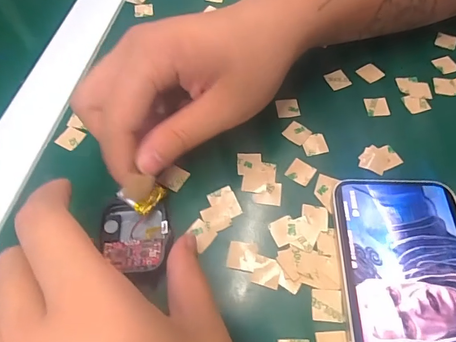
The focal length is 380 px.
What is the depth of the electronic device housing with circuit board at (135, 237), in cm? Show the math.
Opposite edges: (123, 201), (123, 273)
Physical span: about 3.9 cm
Span in the image = 273 - 201 = 72 px
Depth = focal length * physical span / span in the image = 380 * 3.9 / 72 = 20.6 cm
